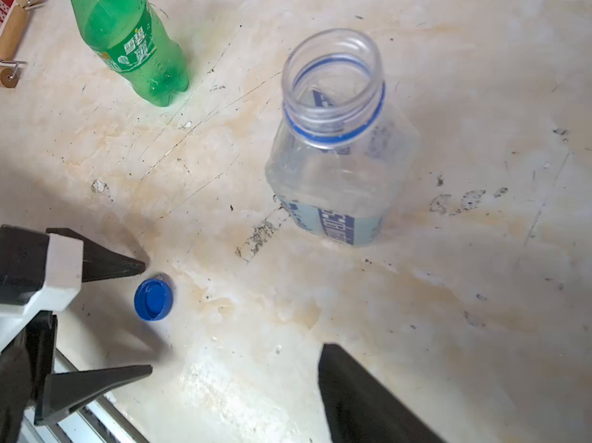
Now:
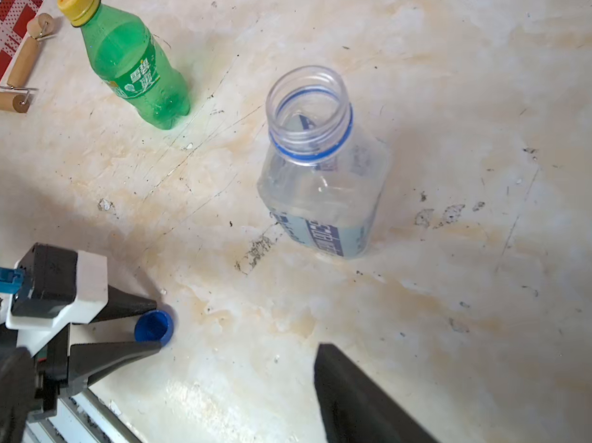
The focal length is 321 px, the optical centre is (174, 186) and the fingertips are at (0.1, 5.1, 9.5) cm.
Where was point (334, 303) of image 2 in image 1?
[341, 293]
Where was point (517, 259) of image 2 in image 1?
[541, 249]
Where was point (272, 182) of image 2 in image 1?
[283, 166]
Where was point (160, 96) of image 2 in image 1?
[156, 70]
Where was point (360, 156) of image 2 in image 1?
[378, 138]
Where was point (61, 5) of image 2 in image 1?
out of view
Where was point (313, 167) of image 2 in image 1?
[330, 150]
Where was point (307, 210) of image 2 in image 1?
[323, 199]
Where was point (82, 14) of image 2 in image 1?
out of view
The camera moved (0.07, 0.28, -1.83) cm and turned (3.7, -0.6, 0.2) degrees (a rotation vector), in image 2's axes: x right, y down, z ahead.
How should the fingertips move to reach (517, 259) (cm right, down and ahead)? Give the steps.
Match in image 1: (541, 249)
Lens distortion: small
Corrected for the turn = (541, 249) rotated by (-3.7, 0.6, -0.2) degrees = (555, 270)
Parallax in x = 555 − 517 = 38 px
Pixels from centre = 555 − 174 = 381 px
Depth = (focal length × move right − pixels from centre × move ahead) / parallax = (321 × 0.07 − 381 × (-1.83)) / 38 = (22.47 − (-697.23)) / 38 = 719.7 / 38 = 18.9 cm
Right of the camera ≈ 20.2 cm
Down from the camera ≈ 4.0 cm
From the fingertips = (right, down, depth) − fingertips = (20.2, 4.0, 18.9) − (0.1, 5.1, 9.5) = (20.1, -1.1, 9.4) cm
Between the fingers? no
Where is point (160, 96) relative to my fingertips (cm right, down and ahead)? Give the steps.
Match in image 1: (156, 70)
Lens distortion: small
Corrected for the turn = (156, 70) rotated by (-3.7, 0.6, -0.2) degrees = (159, 93)
Parallax in y = 93 − 96 = -3 px, too small to triangulate
Estimated depth ≈ 32.3 cm
Right of the camera ≈ -1.5 cm
Down from the camera ≈ -8.4 cm
From the fingertips = (right, down, depth) − fingertips = (-1.5, -8.4, 32.3) − (0.1, 5.1, 9.5) = (-1.6, -13.5, 22.8) cm
Between the fingers? no
